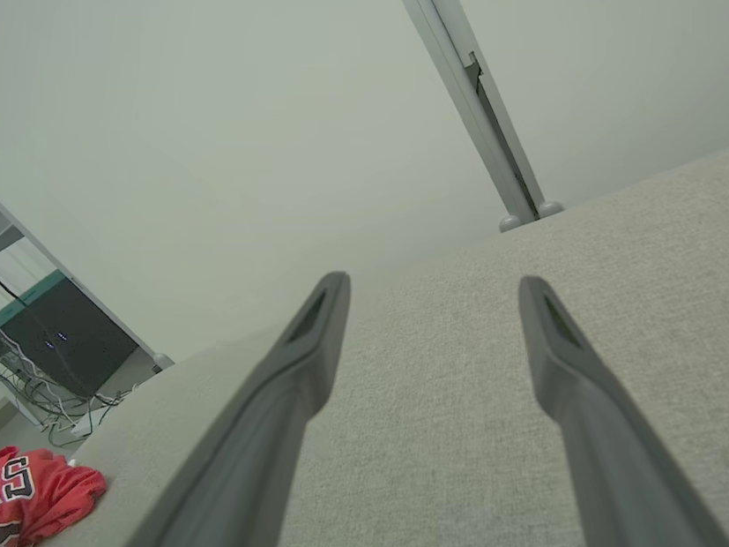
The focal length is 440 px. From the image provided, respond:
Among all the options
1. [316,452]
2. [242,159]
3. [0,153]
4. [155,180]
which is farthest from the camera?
[0,153]

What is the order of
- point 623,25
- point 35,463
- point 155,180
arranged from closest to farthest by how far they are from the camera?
point 35,463 → point 623,25 → point 155,180

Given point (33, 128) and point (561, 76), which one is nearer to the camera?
point (561, 76)

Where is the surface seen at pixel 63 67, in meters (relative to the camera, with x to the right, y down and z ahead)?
(-0.509, -0.352, 0.797)

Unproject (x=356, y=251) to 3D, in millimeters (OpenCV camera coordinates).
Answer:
(-14, -44, 835)

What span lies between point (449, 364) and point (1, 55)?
0.974 metres

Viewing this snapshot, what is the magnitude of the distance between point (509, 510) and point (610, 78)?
58.1 cm

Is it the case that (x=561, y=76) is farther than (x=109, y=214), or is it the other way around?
(x=109, y=214)

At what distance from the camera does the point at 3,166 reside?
3.208 feet

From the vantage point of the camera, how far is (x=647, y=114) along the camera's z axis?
1.788 ft

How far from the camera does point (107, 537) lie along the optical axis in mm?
375

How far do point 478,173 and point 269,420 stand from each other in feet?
2.173

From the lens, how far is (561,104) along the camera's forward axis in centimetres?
57.6

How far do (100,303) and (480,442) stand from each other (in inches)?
45.41

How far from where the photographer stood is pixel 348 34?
0.620 metres

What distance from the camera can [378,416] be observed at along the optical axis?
29.2 cm

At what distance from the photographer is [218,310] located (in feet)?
3.429

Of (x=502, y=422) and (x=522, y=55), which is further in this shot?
(x=522, y=55)

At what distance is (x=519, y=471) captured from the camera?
0.200 m

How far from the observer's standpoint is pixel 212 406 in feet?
1.497

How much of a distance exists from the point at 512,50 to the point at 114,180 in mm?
776

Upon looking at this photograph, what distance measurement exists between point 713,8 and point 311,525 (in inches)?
27.30

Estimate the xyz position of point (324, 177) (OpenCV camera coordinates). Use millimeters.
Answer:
(-67, -167, 765)
